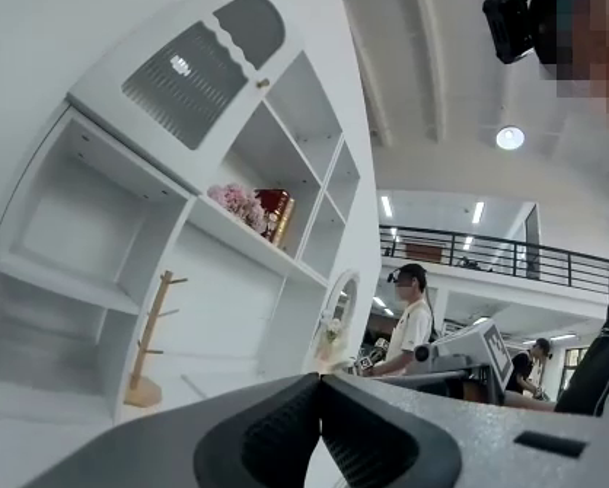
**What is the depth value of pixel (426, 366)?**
8.1in

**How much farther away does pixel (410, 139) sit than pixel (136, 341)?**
182.0in

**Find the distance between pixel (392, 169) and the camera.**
204.5in

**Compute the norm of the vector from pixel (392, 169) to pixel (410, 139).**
35.9in

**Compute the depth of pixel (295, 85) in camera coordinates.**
30.3in

